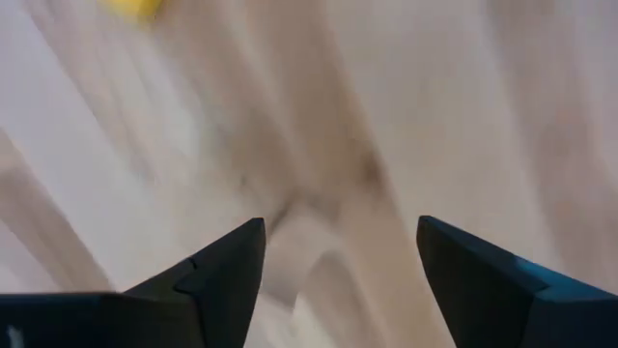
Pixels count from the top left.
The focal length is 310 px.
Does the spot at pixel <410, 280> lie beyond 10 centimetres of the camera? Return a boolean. true
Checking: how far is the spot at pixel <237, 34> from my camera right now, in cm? about 16.2 centimetres
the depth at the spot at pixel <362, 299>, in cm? about 20.3 centimetres
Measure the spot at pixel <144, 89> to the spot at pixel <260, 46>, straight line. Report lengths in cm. about 6.5 centimetres
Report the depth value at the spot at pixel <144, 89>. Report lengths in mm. about 163 millimetres
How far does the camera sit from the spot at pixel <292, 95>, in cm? about 17.2 centimetres
